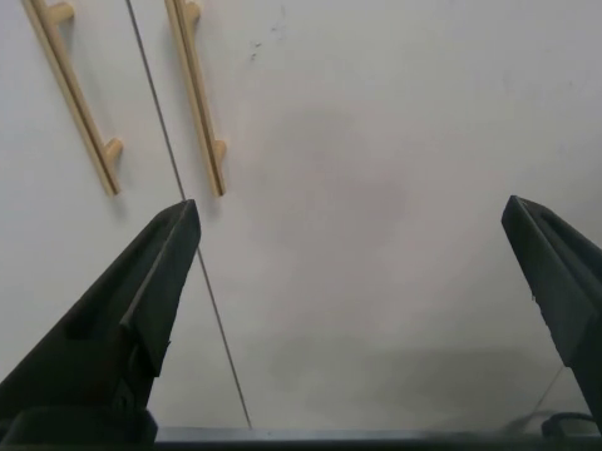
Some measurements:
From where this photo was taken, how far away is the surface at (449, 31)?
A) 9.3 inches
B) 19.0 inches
A
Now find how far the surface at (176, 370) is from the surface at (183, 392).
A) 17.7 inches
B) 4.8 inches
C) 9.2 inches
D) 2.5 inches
D
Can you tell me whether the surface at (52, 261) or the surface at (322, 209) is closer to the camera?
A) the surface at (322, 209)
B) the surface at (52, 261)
A
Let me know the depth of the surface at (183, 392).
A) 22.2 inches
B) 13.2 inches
A
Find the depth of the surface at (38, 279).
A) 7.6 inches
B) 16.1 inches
B
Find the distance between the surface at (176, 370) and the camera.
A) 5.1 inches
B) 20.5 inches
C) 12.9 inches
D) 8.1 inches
B
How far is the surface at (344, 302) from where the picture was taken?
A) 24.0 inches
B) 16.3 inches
B
